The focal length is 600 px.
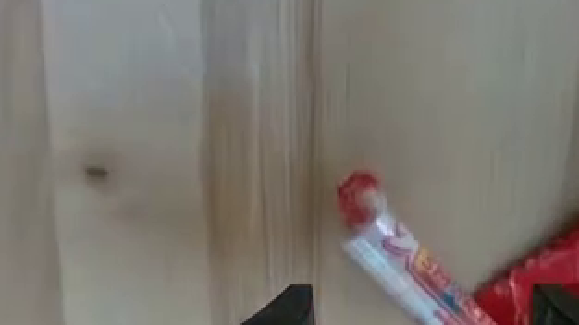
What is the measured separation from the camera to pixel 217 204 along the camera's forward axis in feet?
0.445

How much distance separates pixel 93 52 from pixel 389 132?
0.206 ft

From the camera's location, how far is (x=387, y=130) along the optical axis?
0.130m

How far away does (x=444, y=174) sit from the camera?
131 mm

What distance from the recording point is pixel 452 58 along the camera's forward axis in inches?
4.97

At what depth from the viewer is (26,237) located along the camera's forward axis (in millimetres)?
140

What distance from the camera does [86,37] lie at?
131 millimetres

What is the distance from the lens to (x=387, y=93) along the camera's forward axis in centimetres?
12.9

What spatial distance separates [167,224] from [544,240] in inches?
3.36

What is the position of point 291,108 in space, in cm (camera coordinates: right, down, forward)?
(0.1, -1.1, 13.1)

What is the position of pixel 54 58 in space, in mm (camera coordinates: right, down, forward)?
(-47, -21, 132)

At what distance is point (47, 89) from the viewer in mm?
134

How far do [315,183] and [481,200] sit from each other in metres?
0.038

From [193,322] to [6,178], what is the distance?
50mm

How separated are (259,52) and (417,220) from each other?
50mm

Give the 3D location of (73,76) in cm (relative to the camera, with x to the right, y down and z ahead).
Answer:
(-4.3, -1.7, 13.3)

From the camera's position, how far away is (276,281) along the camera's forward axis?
0.138 meters

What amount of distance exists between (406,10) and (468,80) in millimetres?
20
